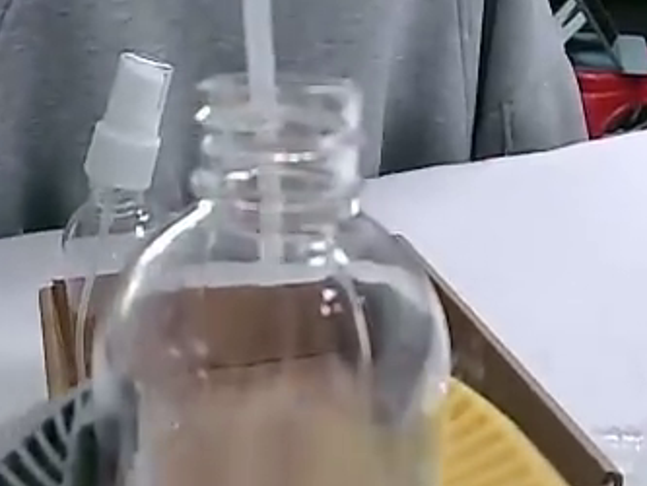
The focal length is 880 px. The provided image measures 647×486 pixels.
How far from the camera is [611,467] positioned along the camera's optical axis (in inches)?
10.35

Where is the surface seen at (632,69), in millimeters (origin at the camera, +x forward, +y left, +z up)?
(1557, -522, 297)

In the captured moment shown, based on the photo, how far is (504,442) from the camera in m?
0.105

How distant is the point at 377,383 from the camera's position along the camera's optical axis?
9.6cm

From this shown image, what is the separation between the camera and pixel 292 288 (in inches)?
3.74

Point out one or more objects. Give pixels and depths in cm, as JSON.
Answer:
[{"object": "capped bottle", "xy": [119, 160], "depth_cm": 27.8}]

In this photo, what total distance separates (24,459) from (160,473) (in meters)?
0.016

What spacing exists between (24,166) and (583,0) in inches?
51.27

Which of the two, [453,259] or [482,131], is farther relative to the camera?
[482,131]

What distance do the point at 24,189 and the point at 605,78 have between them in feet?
4.210

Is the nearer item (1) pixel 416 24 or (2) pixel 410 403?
(2) pixel 410 403

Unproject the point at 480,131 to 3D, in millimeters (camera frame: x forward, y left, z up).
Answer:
(577, -100, 72)

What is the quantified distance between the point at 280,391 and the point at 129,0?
0.371 meters

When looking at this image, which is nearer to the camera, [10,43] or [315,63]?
[10,43]

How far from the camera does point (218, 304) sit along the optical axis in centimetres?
9.4

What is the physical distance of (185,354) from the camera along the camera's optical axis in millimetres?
94

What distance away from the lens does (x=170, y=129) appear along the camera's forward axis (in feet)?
1.542

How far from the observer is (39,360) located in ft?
1.212
